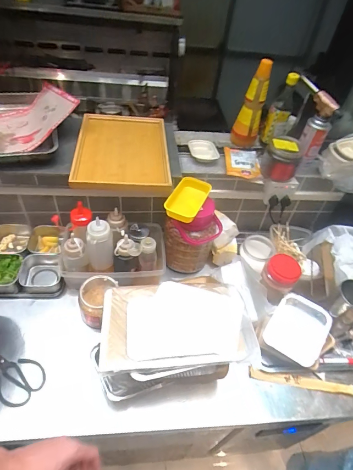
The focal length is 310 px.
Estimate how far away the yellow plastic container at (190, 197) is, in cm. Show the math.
Edge pixels: (200, 180), (174, 219)
True size ≈ 13.1 cm
Size in pixels = sqrt((200 - 174)^2 + (219 - 180)^2) = 47 px
Depth = focal length * true size / size in pixels = 310 * 13.1 / 47 = 86.4 cm
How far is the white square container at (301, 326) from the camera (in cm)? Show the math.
Edge pixels: (313, 302), (284, 356)
True size ≈ 16.7 cm
Size in pixels = sqrt((313 - 284)^2 + (356 - 302)^2) = 61 px
Depth = focal length * true size / size in pixels = 310 * 16.7 / 61 = 84.9 cm
